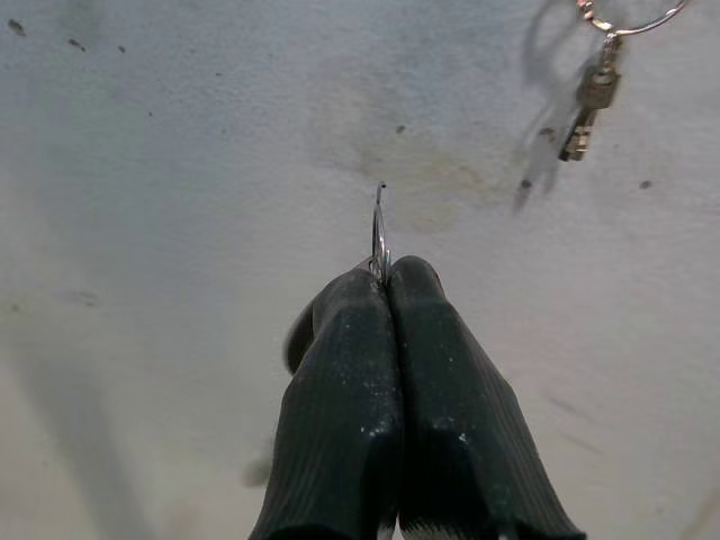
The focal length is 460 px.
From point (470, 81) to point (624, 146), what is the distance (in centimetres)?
7.4

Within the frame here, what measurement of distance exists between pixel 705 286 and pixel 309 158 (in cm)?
20.8

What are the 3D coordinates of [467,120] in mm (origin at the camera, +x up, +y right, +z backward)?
(64, 51, -213)

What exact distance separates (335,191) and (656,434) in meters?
0.24

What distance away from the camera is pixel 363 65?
0.21 meters

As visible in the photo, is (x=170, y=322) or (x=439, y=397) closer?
(x=439, y=397)

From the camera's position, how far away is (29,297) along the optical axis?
367mm

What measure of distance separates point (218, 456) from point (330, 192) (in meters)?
0.29

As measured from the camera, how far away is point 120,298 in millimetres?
336

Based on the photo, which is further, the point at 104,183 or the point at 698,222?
the point at 104,183

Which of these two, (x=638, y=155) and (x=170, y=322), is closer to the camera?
(x=638, y=155)

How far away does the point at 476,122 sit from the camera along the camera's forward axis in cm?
21.3

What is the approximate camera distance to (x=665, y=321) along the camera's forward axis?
23.7 cm

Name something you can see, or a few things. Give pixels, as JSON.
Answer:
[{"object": "thin key ring", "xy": [381, 231]}]

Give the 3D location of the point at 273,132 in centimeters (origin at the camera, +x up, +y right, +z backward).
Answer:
(6.6, -4.4, -23.9)

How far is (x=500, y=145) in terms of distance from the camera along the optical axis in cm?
21.5

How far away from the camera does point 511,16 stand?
0.19 meters

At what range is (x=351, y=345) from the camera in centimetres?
6.5
